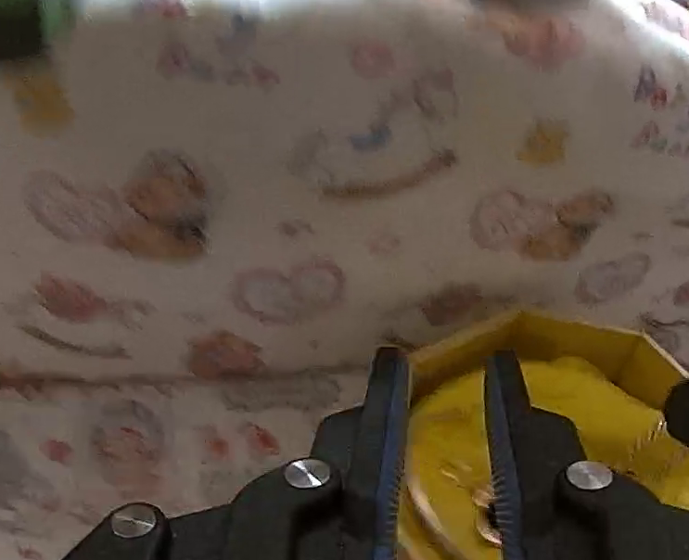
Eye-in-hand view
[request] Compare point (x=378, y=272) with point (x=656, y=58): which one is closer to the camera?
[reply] Point (x=656, y=58).
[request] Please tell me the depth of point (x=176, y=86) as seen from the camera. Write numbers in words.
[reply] Twelve centimetres.
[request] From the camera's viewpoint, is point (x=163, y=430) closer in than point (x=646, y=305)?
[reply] Yep.
